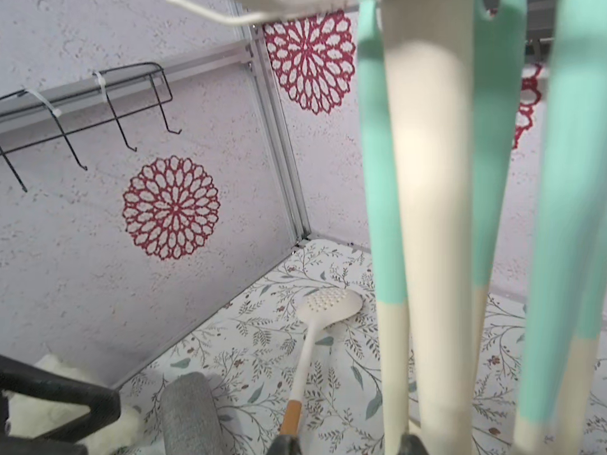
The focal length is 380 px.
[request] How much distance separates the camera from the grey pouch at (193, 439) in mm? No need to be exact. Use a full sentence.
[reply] The camera is separated from the grey pouch at (193, 439) by 442 mm.
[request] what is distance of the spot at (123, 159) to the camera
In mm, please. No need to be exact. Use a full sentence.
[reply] The estimated depth of the spot at (123, 159) from the camera is 623 mm.
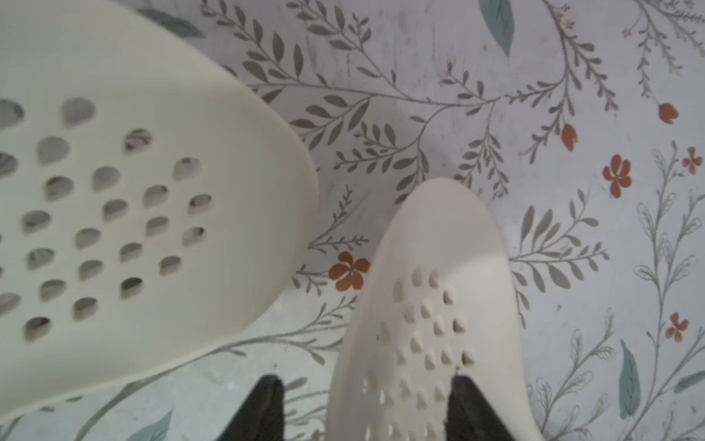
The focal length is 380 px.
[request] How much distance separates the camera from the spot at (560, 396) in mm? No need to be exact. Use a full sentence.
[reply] The camera is separated from the spot at (560, 396) by 175 mm.
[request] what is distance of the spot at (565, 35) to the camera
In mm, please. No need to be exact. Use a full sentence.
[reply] The estimated depth of the spot at (565, 35) from the camera is 153 mm.
